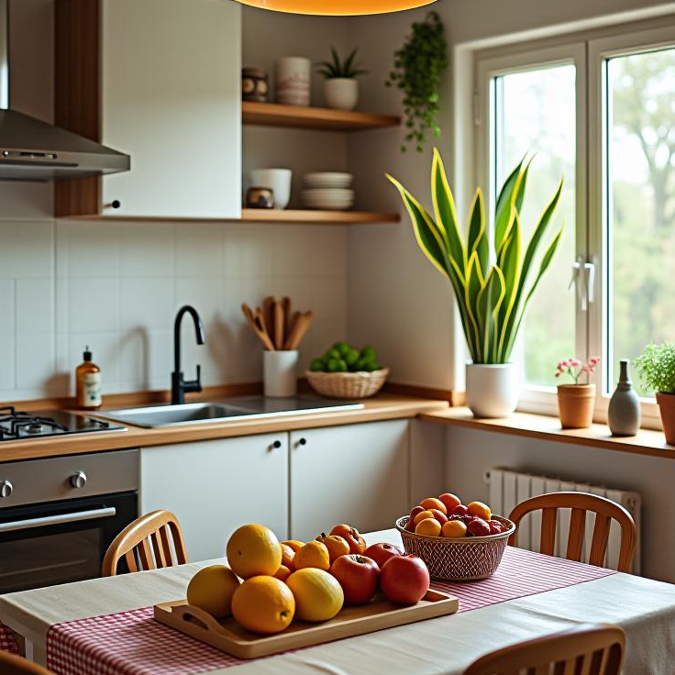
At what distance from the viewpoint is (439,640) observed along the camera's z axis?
6.37 ft

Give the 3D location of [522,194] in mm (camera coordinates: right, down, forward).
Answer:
(628, -484, 3814)

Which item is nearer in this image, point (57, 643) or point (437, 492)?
point (57, 643)

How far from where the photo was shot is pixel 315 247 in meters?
4.64

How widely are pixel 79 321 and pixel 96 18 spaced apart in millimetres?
1046

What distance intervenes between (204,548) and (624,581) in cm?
164

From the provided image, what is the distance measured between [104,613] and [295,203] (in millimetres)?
2659

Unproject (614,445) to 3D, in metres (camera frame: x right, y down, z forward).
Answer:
(0.83, 0.32, 3.38)

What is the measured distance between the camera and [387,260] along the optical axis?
14.8 ft

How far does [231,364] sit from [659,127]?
71.7 inches

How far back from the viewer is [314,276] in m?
4.64

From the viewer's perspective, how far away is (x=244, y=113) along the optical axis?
4.07 metres

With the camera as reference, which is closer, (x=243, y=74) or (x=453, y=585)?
(x=453, y=585)

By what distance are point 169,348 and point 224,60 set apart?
1.07 metres

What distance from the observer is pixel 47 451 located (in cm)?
326

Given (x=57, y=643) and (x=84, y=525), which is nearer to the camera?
(x=57, y=643)

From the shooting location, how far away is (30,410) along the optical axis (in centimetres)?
388

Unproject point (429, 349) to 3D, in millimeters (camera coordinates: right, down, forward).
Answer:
(356, 48, 4353)

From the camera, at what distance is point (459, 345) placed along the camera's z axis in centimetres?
425

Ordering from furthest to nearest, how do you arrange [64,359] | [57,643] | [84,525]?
[64,359]
[84,525]
[57,643]

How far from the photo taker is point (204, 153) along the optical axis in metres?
3.88

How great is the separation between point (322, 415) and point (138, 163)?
1.04m

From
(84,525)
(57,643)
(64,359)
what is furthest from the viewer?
(64,359)
